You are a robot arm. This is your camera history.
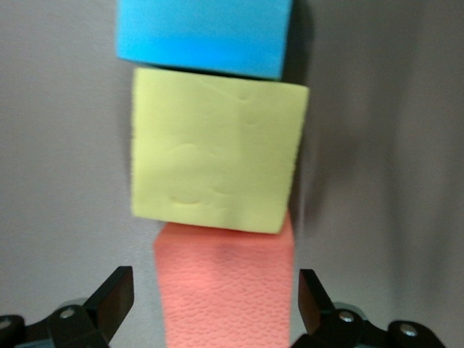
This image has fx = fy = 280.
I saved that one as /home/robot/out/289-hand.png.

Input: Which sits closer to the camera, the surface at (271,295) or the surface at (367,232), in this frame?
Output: The surface at (271,295).
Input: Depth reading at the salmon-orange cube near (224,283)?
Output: About 11.6 cm.
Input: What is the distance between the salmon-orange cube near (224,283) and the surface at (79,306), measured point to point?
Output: About 5.9 cm.
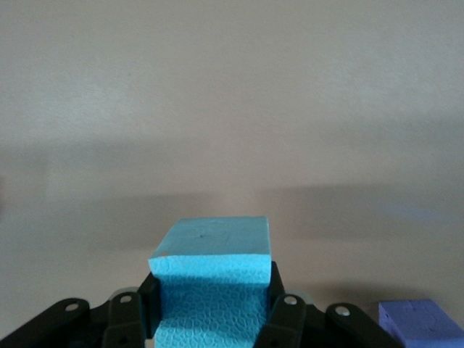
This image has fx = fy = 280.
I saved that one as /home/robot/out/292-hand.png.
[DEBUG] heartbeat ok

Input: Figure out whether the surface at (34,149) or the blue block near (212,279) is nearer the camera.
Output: The blue block near (212,279).
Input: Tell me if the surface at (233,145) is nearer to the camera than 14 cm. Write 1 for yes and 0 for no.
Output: 0
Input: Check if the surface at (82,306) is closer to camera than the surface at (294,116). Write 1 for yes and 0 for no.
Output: 1
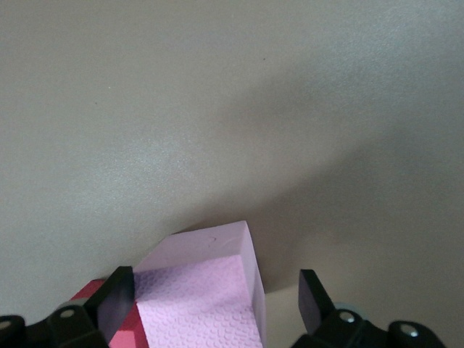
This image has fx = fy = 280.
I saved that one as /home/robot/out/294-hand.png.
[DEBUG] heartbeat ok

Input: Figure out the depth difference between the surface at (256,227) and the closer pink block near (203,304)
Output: About 5.8 cm.
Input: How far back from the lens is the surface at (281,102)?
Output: About 18.9 cm.
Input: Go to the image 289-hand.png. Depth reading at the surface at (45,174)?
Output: About 16.8 cm.
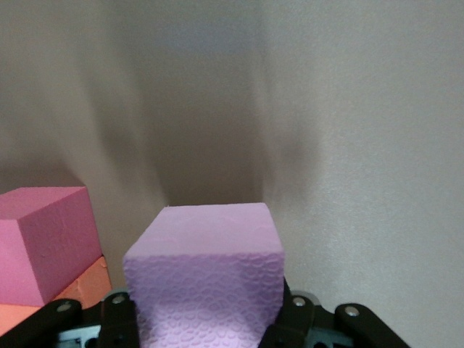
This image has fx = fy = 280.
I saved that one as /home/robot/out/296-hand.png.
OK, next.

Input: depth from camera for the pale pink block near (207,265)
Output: About 10.2 cm.
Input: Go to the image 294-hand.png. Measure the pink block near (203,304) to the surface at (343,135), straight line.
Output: About 13.8 cm.
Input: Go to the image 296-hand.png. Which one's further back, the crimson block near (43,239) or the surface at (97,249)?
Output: The surface at (97,249).
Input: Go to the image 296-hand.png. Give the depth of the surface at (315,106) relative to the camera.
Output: About 16.8 cm.
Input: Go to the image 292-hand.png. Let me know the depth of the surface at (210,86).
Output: About 29.6 cm.
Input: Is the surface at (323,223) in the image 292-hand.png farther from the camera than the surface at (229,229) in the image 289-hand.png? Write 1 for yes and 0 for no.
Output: 1
